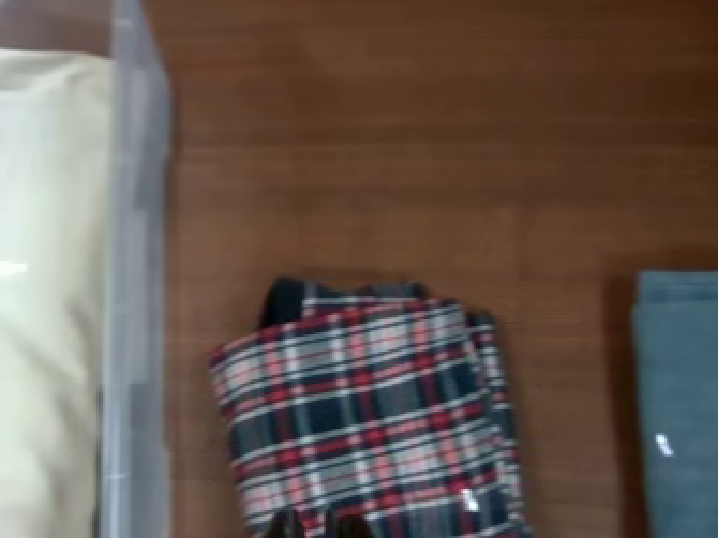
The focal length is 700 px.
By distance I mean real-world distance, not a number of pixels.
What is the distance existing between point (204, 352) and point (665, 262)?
312 mm

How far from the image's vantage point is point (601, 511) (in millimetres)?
426

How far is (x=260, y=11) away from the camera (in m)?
0.534

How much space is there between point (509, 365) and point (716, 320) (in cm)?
12.4

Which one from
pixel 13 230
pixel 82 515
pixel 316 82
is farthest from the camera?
pixel 316 82

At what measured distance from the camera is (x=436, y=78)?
0.512 m

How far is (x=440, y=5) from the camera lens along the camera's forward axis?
0.529 m

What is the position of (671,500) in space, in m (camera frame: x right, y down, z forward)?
(0.178, 0.132, 0.399)

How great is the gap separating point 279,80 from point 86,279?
204mm

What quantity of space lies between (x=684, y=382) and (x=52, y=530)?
1.225ft

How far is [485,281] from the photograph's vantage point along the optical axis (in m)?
0.468

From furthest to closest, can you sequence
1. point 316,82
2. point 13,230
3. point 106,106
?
point 316,82 > point 106,106 > point 13,230

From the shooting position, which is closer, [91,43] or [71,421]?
[71,421]

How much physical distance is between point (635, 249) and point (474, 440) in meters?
0.177

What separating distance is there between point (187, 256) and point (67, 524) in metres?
0.188

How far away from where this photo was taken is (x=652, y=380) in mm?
419

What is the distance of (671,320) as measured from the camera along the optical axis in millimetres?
424

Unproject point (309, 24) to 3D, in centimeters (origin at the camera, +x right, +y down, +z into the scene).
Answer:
(-3.8, -18.5, 52.9)

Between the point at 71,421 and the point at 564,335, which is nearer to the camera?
the point at 71,421

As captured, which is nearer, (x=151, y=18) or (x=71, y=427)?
(x=71, y=427)

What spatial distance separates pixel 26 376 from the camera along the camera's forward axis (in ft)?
1.327

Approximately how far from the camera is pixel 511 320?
0.460 meters

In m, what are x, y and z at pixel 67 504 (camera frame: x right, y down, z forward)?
(-0.167, 0.135, 0.385)
